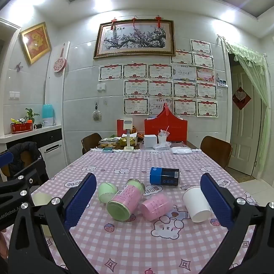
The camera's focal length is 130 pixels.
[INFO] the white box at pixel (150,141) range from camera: 103.2 centimeters
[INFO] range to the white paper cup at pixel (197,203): 27.3 centimeters
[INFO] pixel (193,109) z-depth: 134.7 centimeters
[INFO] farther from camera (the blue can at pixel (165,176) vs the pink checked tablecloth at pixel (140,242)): The blue can
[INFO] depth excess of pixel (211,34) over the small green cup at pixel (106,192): 76.8 centimeters
